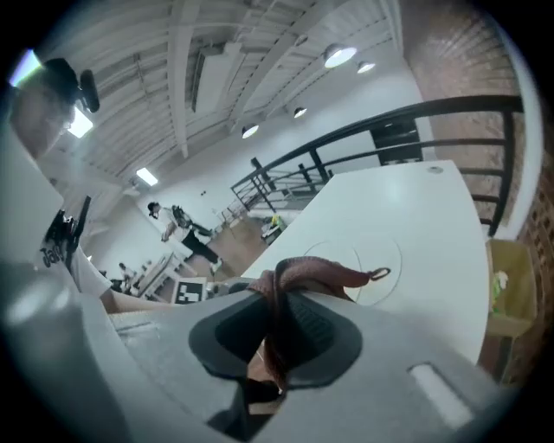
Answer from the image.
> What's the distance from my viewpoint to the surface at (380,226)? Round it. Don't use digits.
thirty centimetres
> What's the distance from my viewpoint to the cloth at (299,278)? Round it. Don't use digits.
ten centimetres
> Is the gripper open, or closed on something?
Closed on something
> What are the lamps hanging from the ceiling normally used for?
They are used to light up the room.
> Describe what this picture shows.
A gripper with dark fingers holds a reddish-brown cloth over a white table in a large room with a black railing, ceiling lights and people nearby.
